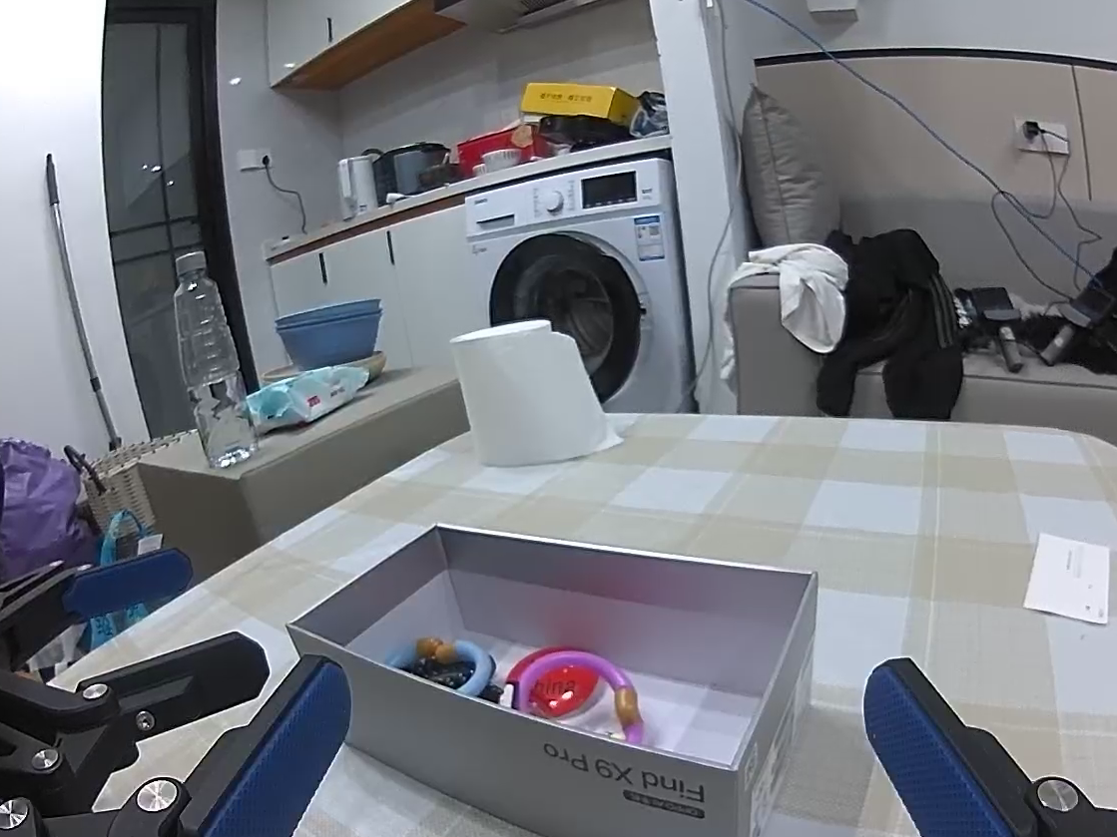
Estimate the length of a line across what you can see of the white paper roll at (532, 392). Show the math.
Actual span ≈ 11.7 cm
Edges: (466, 410), (589, 378)
Span in pixels = sqrt((589 - 466)^2 + (410 - 378)^2) = 127 px
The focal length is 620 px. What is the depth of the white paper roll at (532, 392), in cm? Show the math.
Depth = focal length * actual span / span in pixels = 620 * 11.7 / 127 = 57.1 cm
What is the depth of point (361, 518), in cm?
47.8
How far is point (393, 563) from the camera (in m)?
0.266
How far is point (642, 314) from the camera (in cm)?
145.0
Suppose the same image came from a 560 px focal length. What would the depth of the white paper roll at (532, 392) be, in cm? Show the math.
Depth = focal length * actual span / span in pixels = 560 * 11.7 / 127 = 51.6 cm
